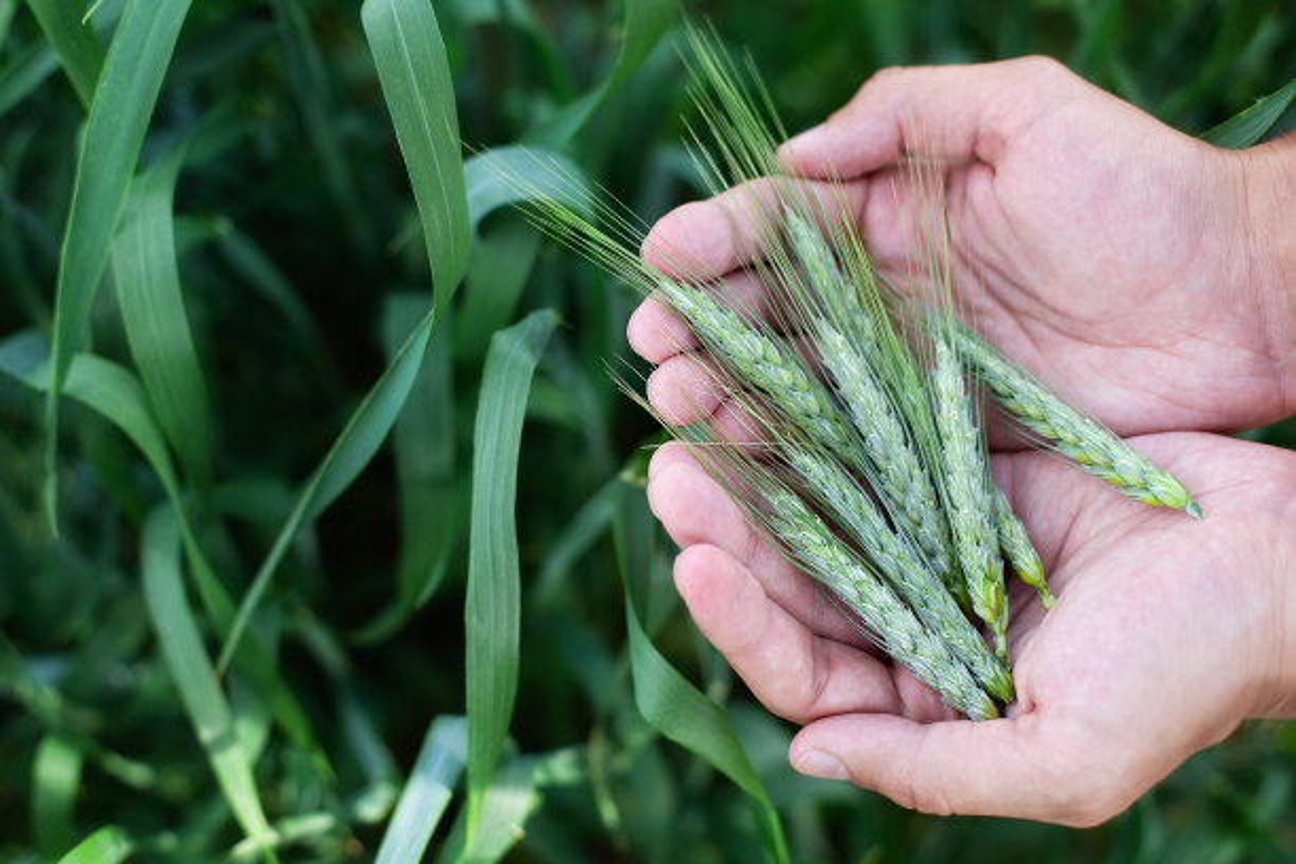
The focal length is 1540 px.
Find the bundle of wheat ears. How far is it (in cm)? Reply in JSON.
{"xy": [856, 397], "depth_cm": 33.9}
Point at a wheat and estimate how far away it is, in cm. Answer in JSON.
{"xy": [970, 492], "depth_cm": 33.3}
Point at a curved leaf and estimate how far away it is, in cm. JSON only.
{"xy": [494, 551], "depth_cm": 32.6}
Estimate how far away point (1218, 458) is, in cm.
34.9
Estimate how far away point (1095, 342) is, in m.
0.37
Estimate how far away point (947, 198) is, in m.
0.38
